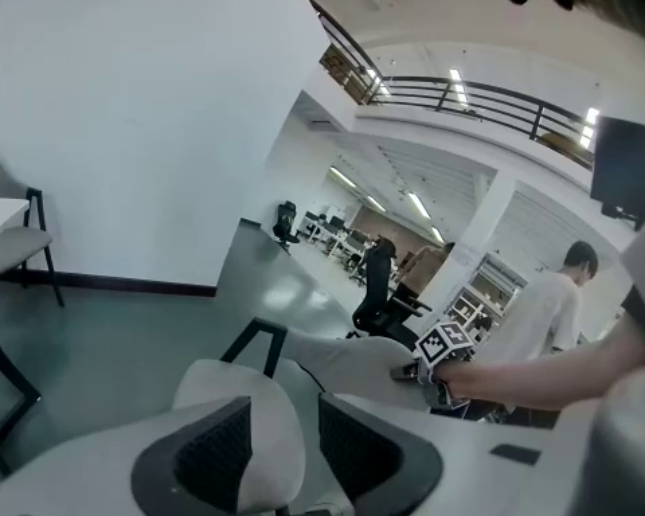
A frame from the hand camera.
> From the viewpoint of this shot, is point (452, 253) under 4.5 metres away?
yes
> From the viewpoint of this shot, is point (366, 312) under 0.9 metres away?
no
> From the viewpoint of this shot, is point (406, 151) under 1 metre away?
no
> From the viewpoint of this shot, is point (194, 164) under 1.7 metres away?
yes
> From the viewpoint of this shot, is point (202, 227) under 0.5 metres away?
no
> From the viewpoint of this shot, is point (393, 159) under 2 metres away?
no
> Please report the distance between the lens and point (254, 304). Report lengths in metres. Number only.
1.72
